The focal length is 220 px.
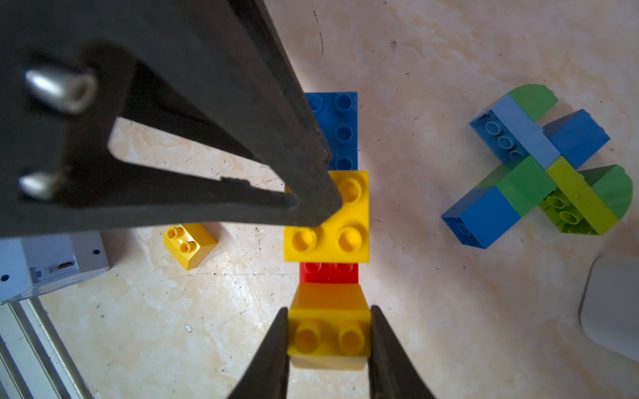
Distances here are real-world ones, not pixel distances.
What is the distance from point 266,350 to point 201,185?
52 millimetres

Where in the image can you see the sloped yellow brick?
(328,336)

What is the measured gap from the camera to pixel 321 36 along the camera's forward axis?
0.763 feet

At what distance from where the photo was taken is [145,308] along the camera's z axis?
0.214 m

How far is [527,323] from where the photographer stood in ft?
0.660

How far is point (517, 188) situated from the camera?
0.181 m

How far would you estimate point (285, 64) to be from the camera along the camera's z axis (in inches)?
2.84

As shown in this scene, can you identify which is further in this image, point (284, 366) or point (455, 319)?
point (455, 319)

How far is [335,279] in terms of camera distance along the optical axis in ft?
0.360

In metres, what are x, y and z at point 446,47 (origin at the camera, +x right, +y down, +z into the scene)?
(0.126, -0.141, 0.227)

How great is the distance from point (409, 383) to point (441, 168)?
7.66 inches

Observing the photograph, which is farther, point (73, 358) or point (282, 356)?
point (73, 358)

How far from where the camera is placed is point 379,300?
0.680ft

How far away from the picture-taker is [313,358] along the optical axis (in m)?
0.084

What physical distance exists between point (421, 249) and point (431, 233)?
0.055 ft

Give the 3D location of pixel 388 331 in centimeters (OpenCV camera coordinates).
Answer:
(2.4, 4.5, 7.9)

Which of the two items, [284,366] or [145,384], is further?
[145,384]

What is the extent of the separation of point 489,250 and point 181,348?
0.987ft
